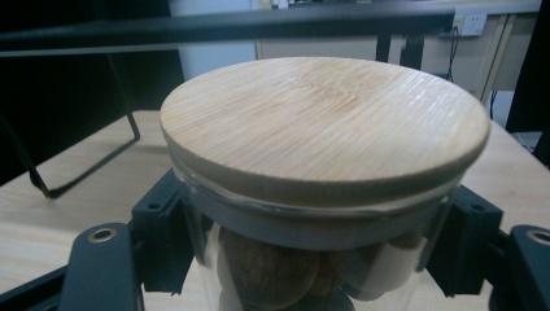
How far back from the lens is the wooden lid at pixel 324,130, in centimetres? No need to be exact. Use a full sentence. From the lens, the wooden lid at pixel 324,130 is about 6 centimetres away.
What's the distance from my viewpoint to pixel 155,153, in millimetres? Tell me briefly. Pixel 155,153 is at a depth of 507 millimetres.
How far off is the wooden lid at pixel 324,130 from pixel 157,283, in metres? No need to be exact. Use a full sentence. The direct distance between pixel 157,283 and the wooden lid at pixel 324,130 works out to 0.06 metres.
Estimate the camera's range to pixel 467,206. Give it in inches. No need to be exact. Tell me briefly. In camera coordinates, pixel 467,206 has a depth of 3 inches.
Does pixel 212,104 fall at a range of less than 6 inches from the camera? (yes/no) yes
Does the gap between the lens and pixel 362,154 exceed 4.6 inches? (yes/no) no
